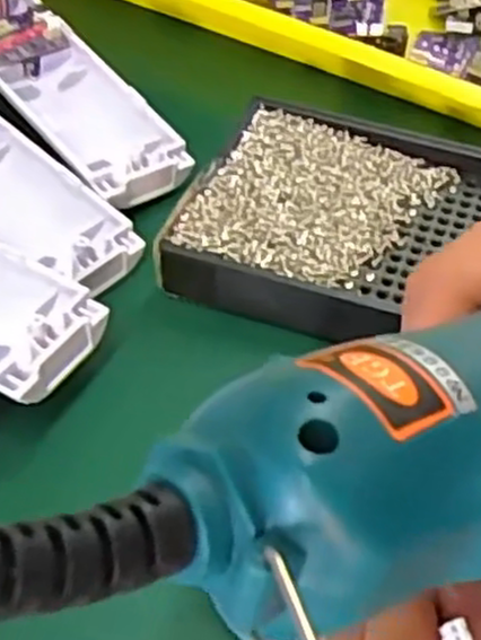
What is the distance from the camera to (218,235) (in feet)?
0.942

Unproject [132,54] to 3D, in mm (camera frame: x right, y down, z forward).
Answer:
(-51, -127, 409)

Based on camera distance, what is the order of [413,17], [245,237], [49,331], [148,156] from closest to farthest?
[49,331], [245,237], [148,156], [413,17]

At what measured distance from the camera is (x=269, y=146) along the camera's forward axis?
0.312 meters

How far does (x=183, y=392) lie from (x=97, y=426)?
0.029 metres

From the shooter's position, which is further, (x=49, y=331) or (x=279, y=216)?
(x=279, y=216)

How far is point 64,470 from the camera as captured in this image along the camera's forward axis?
0.265 meters

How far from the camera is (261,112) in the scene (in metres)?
0.326

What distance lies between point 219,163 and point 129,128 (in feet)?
0.172

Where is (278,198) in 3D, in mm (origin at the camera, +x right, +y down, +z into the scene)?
(14, -43, 296)

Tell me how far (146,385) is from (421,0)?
25.1 centimetres

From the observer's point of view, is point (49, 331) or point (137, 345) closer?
point (49, 331)

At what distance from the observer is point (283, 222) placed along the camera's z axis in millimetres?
292

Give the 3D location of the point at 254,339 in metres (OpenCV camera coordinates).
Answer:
(0.005, 0.006, 0.288)

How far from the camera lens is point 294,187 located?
0.985ft

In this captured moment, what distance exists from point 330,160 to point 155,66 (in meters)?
0.135

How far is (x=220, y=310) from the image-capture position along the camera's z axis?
0.294m

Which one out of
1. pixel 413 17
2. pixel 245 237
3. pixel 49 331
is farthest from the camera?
pixel 413 17

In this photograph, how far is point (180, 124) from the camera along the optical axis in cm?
40.1

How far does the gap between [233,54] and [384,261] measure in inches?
6.28

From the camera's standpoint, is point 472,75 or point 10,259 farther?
point 472,75

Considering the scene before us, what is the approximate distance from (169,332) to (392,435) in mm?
185

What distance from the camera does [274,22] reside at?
0.357m
